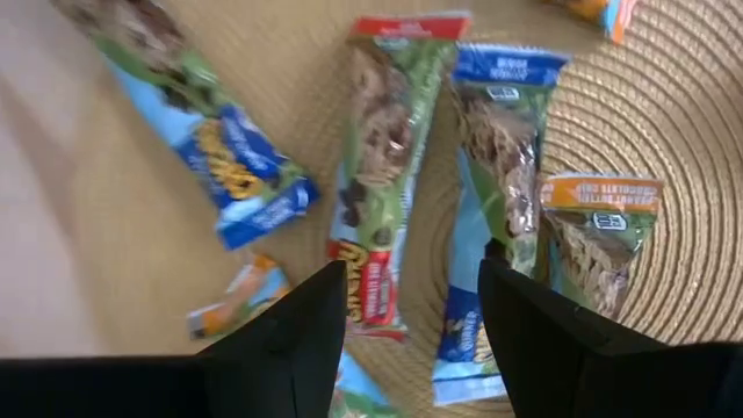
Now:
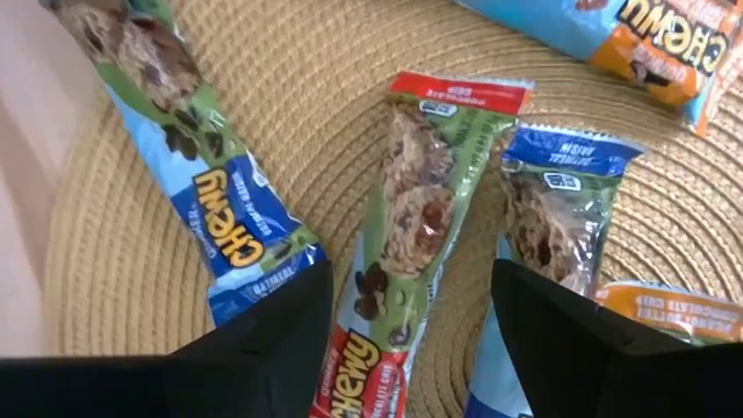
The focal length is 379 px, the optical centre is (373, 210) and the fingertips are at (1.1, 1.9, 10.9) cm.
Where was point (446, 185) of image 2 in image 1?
[404, 105]
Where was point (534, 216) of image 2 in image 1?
[481, 123]
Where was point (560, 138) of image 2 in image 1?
[496, 55]
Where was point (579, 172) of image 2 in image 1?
[517, 83]
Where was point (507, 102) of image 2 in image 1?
[450, 31]
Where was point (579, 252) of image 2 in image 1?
[521, 149]
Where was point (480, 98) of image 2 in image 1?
[426, 29]
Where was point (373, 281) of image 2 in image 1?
[353, 195]
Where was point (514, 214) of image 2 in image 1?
[466, 124]
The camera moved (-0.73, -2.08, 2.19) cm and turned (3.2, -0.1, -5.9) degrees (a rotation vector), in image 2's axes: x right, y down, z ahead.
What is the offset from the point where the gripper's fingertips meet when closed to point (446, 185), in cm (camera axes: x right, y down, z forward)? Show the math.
Match in image 1: (404, 105)
Lens distortion: small
Corrected for the turn = (404, 105) rotated by (-3.2, 0.1, 5.9) degrees = (414, 131)
Disparity in y = 131 - 185 = -54 px
Pixels from centre = 131 - 210 = -79 px
Depth = (focal length * move down - pixels from centre * move ahead) / disparity = (379 * (-2.08) - (-79) * 2.19) / (-54) = (-788.32 - (-173.01)) / (-54) = -615.31 / (-54) = 11.4 cm
Right of the camera = (x - centre x) * depth / focal length = (446 - 373) * 11.4 / 379 = 2.2 cm
Down from the camera = (y - centre y) * depth / focal length = (185 - 210) * 11.4 / 379 = -0.8 cm
Offset = (right, down, depth) - fingertips = (2.2, -0.8, 11.4) - (1.1, 1.9, 10.9) = (1.1, -2.7, 0.5) cm
Between the fingers? no
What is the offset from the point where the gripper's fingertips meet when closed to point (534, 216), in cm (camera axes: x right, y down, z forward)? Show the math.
Match in image 1: (481, 123)
Lens distortion: small
Corrected for the turn = (481, 123) rotated by (-3.2, 0.1, 5.9) degrees = (488, 156)
Disparity in y = 156 - 216 = -60 px
Pixels from centre = 156 - 210 = -54 px
Depth = (focal length * move down - pixels from centre * move ahead) / disparity = (379 * (-2.08) - (-54) * 2.19) / (-60) = (-788.32 - (-118.26)) / (-60) = -670.06 / (-60) = 11.2 cm
Right of the camera = (x - centre x) * depth / focal length = (534 - 373) * 11.2 / 379 = 4.8 cm
Down from the camera = (y - centre y) * depth / focal length = (216 - 210) * 11.2 / 379 = 0.2 cm
Offset = (right, down, depth) - fingertips = (4.8, 0.2, 11.2) - (1.1, 1.9, 10.9) = (3.7, -1.7, 0.3) cm
Between the fingers? maybe
